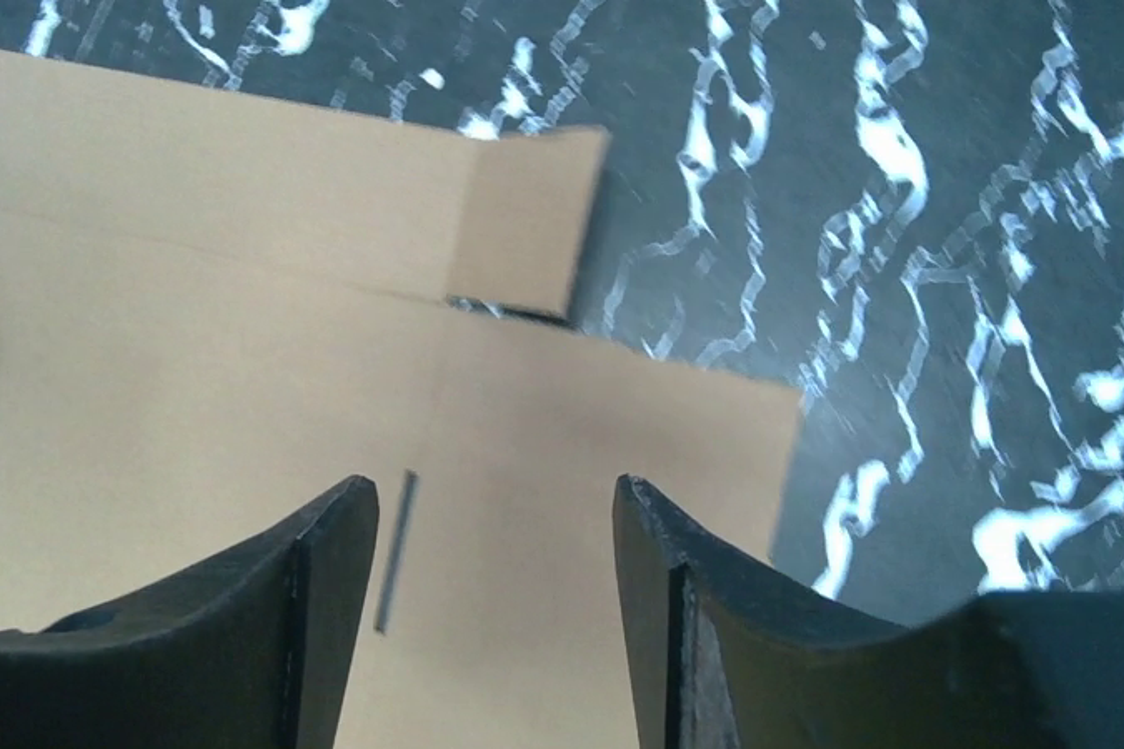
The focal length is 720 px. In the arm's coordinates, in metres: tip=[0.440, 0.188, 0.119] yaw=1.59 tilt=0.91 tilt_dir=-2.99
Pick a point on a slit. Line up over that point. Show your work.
Slit: at (410, 475)
Spot straight below the gripper: (548, 466)
Gap right in the image: about -0.049 m
Gap up in the image: about -0.003 m
Image right, in the arm's axes = (cos(yaw), sin(yaw)) = (cos(1.59), sin(1.59)) = (-0.019, 1.000)
Image up, in the arm's axes = (-sin(yaw), cos(yaw)) = (-1.000, -0.019)
Move = gap right * image right + gap up * image up = -0.049 * (-0.019, 1.000) + (-0.003) * (-1.000, -0.019) = (0.004, -0.049) m
Target = tip + move = (0.440, 0.188) + (0.004, -0.049) = (0.444, 0.139) m
Length of the move = sqrt(0.004^2 + (-0.049)^2) = 0.049 m
Lined up to begin with (within 0.02 m)? 0.049 >= 0.02, so no
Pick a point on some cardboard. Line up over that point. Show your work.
Cardboard: at (145, 262)
Spot straight below the gripper: (548, 466)
Gap right in the image: about -0.152 m
Gap up in the image: about 0.076 m
Image right, in the arm's axes = (cos(yaw), sin(yaw)) = (cos(1.59), sin(1.59)) = (-0.019, 1.000)
Image up, in the arm's axes = (-sin(yaw), cos(yaw)) = (-1.000, -0.019)
Move = gap right * image right + gap up * image up = -0.152 * (-0.019, 1.000) + 0.076 * (-1.000, -0.019) = (-0.073, -0.153) m
Target = tip + move = (0.440, 0.188) + (-0.073, -0.153) = (0.367, 0.035) m
Length of the move = sqrt((-0.073)^2 + (-0.153)^2) = 0.170 m
Lined up to begin with (within 0.02 m)? 0.170 >= 0.02, so no
